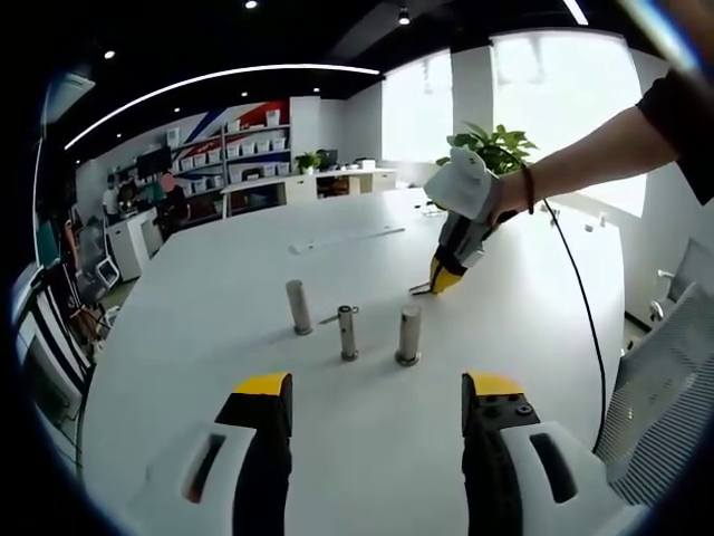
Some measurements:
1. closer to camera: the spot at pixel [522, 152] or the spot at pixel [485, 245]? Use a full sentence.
Between the spot at pixel [522, 152] and the spot at pixel [485, 245], the one closer to the camera is the spot at pixel [485, 245].
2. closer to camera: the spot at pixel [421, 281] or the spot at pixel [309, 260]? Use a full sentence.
Between the spot at pixel [421, 281] and the spot at pixel [309, 260], the one closer to the camera is the spot at pixel [421, 281].
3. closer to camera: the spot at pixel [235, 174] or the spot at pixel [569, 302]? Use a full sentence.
Between the spot at pixel [235, 174] and the spot at pixel [569, 302], the one closer to the camera is the spot at pixel [569, 302].
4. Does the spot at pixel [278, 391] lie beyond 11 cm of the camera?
no
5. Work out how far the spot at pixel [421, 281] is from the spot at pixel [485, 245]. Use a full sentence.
distance from the spot at pixel [421, 281] to the spot at pixel [485, 245] is roughly 26.7 cm
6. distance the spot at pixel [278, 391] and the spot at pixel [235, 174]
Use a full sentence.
Going straight from the spot at pixel [278, 391] to the spot at pixel [235, 174] covers 527.3 cm.
